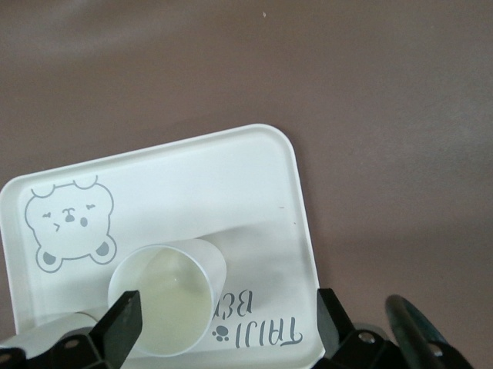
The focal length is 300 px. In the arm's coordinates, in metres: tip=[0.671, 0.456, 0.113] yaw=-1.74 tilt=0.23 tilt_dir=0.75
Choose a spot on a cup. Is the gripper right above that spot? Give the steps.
Cup: at (179, 276)
Spot straight below the gripper: (258, 252)
Offset right in the picture ≈ -0.077 m
Offset up in the picture ≈ -0.024 m
Picture right, in the arm's axes = (cos(yaw), sin(yaw)) = (cos(-1.74), sin(-1.74)) = (-0.168, -0.986)
Picture up, in the arm's axes = (-sin(yaw), cos(yaw)) = (0.986, -0.168)
Move = offset right × picture right + offset up × picture up = -0.077 × (-0.168, -0.986) + (-0.024) × (0.986, -0.168) = (-0.011, 0.080) m
New position = tip + move = (0.671, 0.456) + (-0.011, 0.080) = (0.660, 0.536) m
Distance to move = √((-0.011)² + 0.080²) = 0.081 m
Lined up (within 0.02 m)? 0.081 ≥ 0.02, so no
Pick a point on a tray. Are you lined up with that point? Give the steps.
Tray: at (225, 187)
Spot straight below the gripper: (258, 252)
Offset right in the picture ≈ -0.030 m
Offset up in the picture ≈ 0.060 m
Picture right, in the arm's axes = (cos(yaw), sin(yaw)) = (cos(-1.74), sin(-1.74)) = (-0.168, -0.986)
Picture up, in the arm's axes = (-sin(yaw), cos(yaw)) = (0.986, -0.168)
Move = offset right × picture right + offset up × picture up = -0.030 × (-0.168, -0.986) + 0.060 × (0.986, -0.168) = (0.064, 0.019) m
New position = tip + move = (0.671, 0.456) + (0.064, 0.019) = (0.735, 0.475) m
Distance to move = √(0.064² + 0.019²) = 0.067 m
Lined up (within 0.02 m)? 0.067 ≥ 0.02, so no
